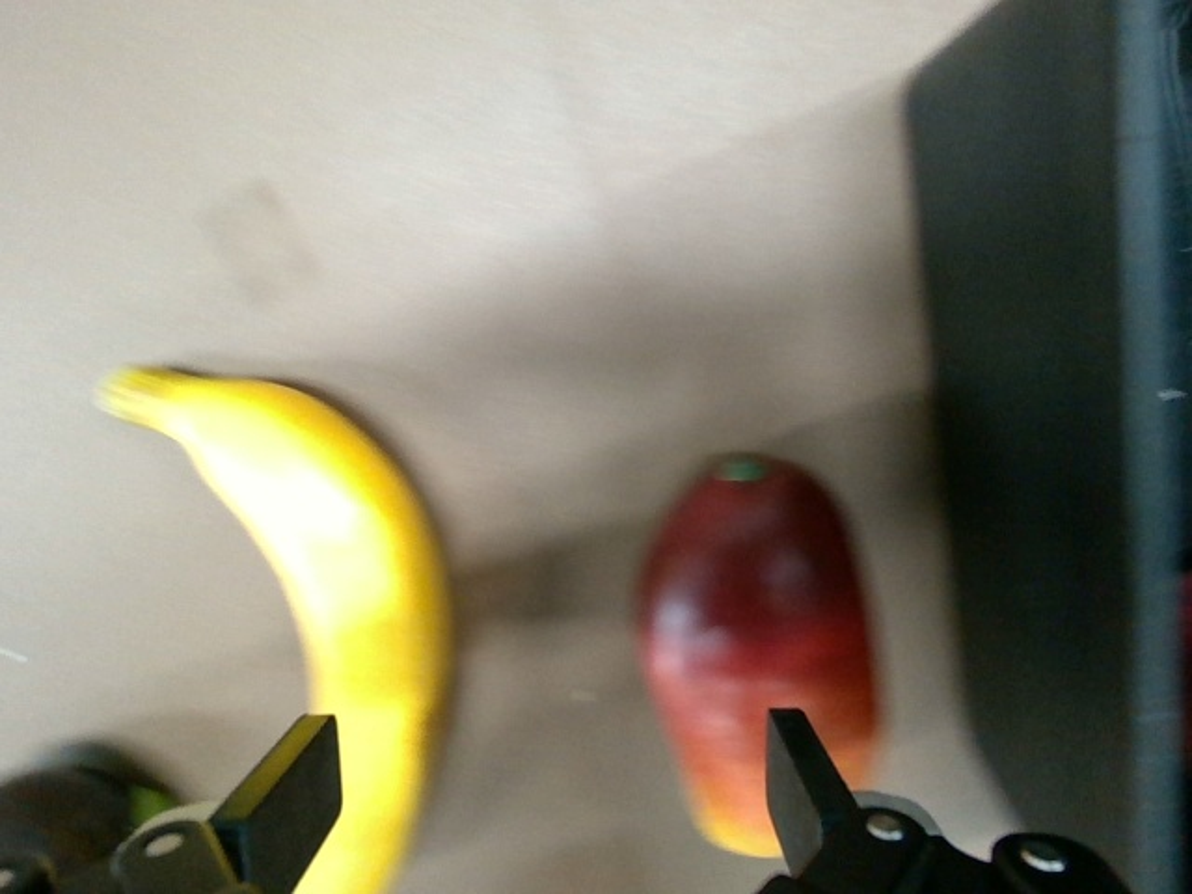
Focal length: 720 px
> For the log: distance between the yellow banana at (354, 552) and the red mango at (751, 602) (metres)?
0.105 m
